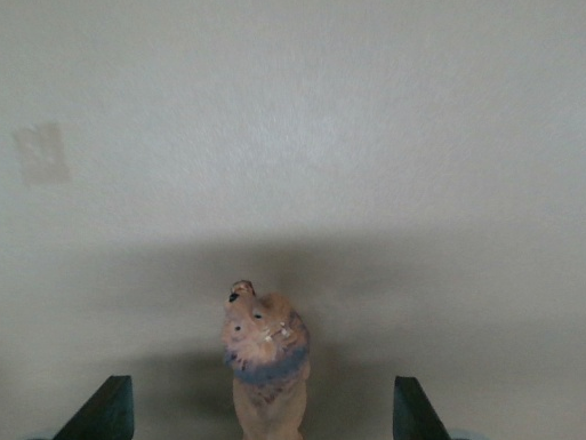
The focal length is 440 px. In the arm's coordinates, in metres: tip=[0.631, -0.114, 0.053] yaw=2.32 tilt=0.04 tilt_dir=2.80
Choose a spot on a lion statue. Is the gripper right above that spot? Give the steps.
Lion statue: pixel (266, 381)
Where the gripper would land: (264, 387)
Offset right in the image ≈ 0.001 m
Offset up in the image ≈ 0.004 m
Image right, in the arm's axes = (cos(yaw), sin(yaw)) = (cos(2.32), sin(2.32)) = (-0.681, 0.732)
Image up, in the arm's axes = (-sin(yaw), cos(yaw)) = (-0.732, -0.681)
Move = offset right × image right + offset up × image up = 0.001 × (-0.681, 0.732) + 0.004 × (-0.732, -0.681) = (-0.004, -0.002) m
Target = tip + move = (0.631, -0.114) + (-0.004, -0.002) = (0.627, -0.116) m
Distance to move = √((-0.004)² + (-0.002)²) = 0.004 m
Lined up (within 0.02 m)? 0.004 < 0.02, so yes
